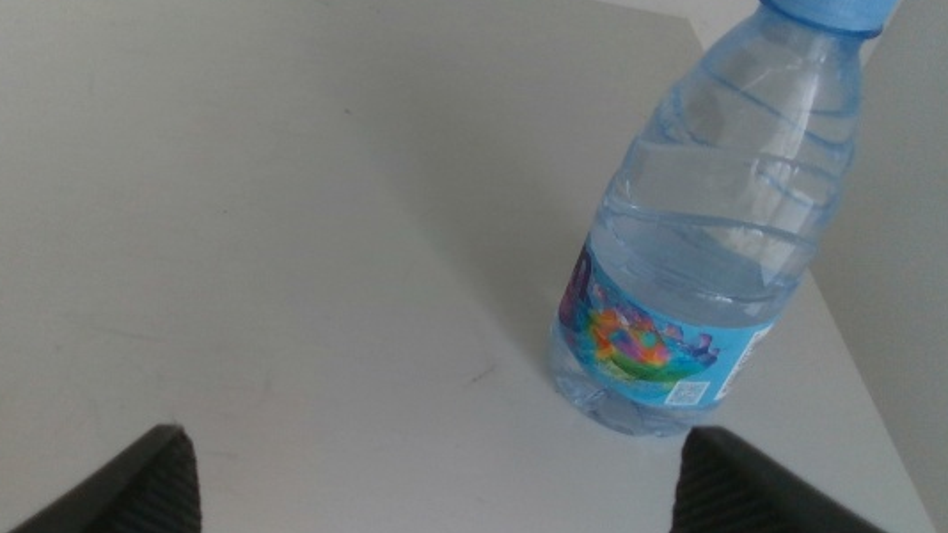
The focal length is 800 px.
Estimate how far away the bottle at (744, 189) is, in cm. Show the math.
True size ≈ 5.7 cm
Edges: (641, 132), (820, 231)
Size in pixels = √((820 - 641)² + (231 - 132)²) = 205 px
Distance = focal length · true size / size in pixels = 800 · 5.7 / 205 = 22.2 cm
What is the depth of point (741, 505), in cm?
9.7
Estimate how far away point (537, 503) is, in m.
0.262
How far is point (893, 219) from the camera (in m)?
0.549
